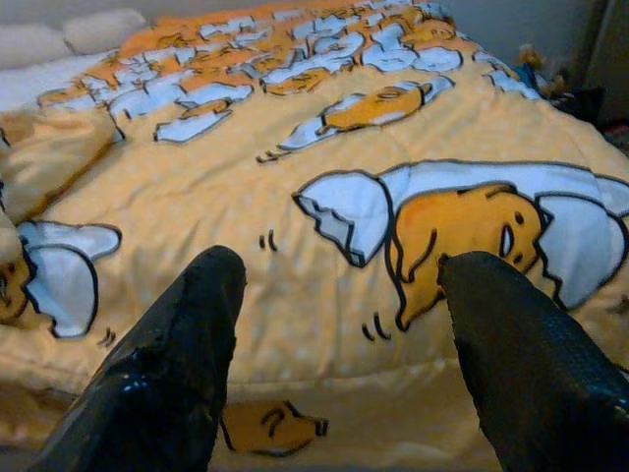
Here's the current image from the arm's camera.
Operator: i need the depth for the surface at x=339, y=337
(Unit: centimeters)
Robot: 37.4 centimeters
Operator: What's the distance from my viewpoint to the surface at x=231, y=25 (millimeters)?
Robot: 1186 millimeters
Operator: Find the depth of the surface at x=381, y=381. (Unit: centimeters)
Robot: 39.1 centimeters
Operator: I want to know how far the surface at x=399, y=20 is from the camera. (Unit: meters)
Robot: 0.879 meters
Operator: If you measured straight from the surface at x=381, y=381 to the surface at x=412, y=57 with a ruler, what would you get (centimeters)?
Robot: 55.9 centimeters
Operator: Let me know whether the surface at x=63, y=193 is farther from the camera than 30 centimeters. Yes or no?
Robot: yes
